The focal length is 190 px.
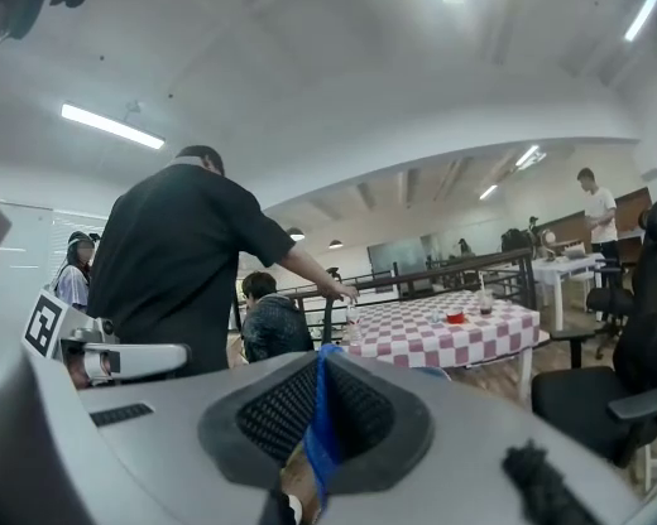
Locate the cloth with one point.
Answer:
(319,432)

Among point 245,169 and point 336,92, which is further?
point 245,169

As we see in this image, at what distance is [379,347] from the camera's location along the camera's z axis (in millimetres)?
833

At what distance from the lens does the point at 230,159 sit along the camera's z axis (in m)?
2.717

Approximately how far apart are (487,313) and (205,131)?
12.655ft

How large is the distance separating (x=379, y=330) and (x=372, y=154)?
1825 millimetres

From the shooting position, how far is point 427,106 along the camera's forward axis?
1.691 meters

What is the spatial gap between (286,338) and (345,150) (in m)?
2.075

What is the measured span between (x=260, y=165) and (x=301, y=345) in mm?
2520

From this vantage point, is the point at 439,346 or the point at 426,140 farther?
the point at 426,140

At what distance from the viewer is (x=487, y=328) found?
68.8 cm

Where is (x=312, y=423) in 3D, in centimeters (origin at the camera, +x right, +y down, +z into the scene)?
(-1.0, 10.2, 10.0)

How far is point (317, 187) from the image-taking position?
213.2 centimetres

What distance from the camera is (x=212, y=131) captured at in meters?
2.319

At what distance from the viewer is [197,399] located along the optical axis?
0.049 meters

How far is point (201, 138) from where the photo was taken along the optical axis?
2344mm

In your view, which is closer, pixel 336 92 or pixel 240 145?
pixel 336 92

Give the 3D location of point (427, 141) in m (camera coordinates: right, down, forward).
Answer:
(1.069, -1.288, 1.700)
